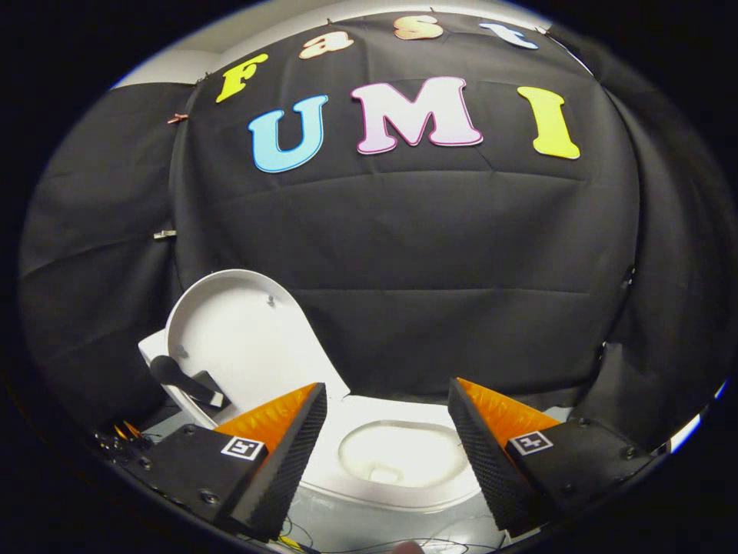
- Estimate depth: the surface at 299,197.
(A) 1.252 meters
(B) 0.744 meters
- B
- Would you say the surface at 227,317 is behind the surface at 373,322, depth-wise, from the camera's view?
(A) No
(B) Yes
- A
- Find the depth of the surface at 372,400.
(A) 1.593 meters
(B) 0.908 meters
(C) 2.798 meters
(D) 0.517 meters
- D
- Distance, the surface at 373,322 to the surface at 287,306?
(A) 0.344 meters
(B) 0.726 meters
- A
